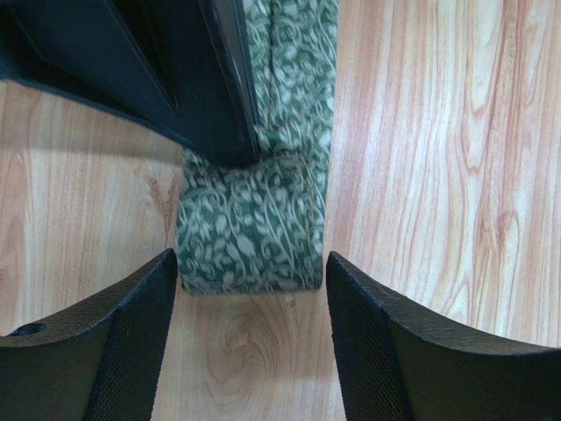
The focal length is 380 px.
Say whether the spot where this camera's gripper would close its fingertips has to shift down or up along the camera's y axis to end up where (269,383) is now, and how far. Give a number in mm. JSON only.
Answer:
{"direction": "down", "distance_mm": 52}

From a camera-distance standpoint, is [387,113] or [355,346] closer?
[355,346]

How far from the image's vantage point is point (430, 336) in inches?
2.92

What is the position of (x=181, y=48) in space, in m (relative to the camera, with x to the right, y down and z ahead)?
(-0.026, -0.043, 0.098)

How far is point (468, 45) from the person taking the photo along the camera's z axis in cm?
16.7

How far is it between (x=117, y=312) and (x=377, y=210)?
0.114 meters

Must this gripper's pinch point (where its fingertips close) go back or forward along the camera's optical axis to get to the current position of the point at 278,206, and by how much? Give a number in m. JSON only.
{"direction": "back", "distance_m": 0.026}

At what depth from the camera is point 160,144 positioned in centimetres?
15.4

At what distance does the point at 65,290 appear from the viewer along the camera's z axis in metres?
0.150

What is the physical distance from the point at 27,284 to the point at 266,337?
0.102 meters

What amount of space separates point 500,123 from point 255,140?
0.109 m

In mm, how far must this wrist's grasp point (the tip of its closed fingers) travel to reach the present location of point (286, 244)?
31

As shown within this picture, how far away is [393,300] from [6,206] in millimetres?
152

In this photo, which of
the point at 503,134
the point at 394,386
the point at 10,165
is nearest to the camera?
the point at 394,386

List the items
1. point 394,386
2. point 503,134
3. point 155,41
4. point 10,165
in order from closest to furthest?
1. point 394,386
2. point 155,41
3. point 10,165
4. point 503,134

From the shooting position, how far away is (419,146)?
165 millimetres

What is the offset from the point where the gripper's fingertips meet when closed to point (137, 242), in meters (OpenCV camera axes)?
(-0.047, -0.007, 0.005)

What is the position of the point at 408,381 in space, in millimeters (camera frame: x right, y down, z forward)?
(23, 31, 69)

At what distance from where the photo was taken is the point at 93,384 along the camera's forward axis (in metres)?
0.067

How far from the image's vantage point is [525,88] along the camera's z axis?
17.0 centimetres

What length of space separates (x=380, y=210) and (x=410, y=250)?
21mm

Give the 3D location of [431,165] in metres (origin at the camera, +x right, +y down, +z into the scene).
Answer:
(0.063, -0.019, 0.165)

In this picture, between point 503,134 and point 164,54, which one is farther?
point 503,134

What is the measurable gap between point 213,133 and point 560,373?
106 millimetres

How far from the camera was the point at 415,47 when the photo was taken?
6.50 inches

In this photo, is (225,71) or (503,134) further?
(503,134)

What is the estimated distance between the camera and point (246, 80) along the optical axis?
0.117m
